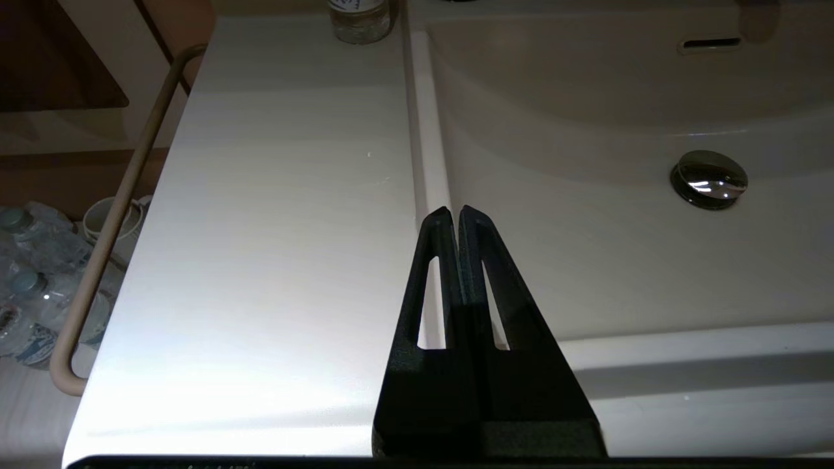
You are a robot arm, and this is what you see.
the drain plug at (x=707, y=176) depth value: 45 centimetres.
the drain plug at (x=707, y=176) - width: 7 centimetres.
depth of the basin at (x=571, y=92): 48 centimetres.
